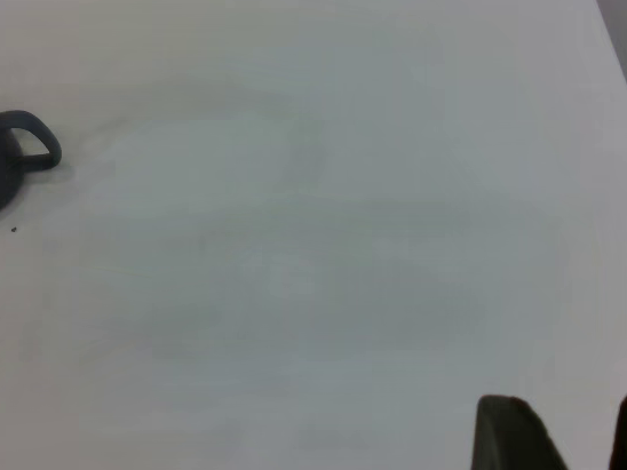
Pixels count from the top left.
Range to point <264, 87> in cm?
63.9 cm
Find out if point <617, 363> is farther than 20 cm from the camera
yes
Which of point <497, 132> and point <38, 456> is at the front, depth-wise?
point <38, 456>
how far away is point <174, 264> from the camera in this shot
(Unit: cm)
54.3 cm
Let me check the distance from point <433, 188> to point <174, 264>. (Unit: cm)
22.0 cm
